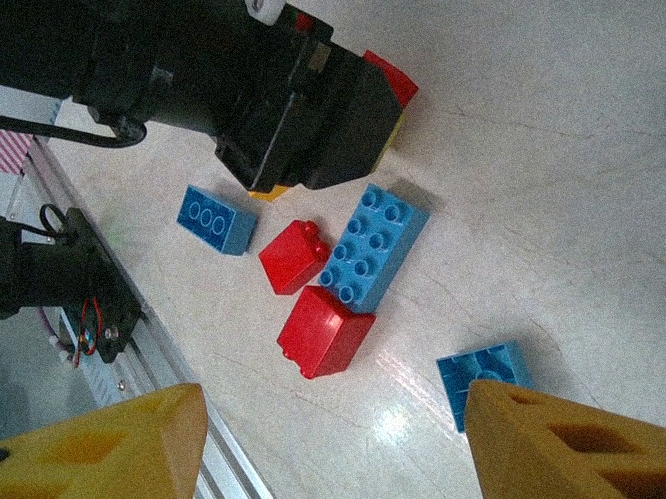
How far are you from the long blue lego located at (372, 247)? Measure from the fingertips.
About 12.3 centimeters

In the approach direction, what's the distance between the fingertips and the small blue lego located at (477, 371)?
About 7.2 centimeters

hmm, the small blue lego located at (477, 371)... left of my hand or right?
Right

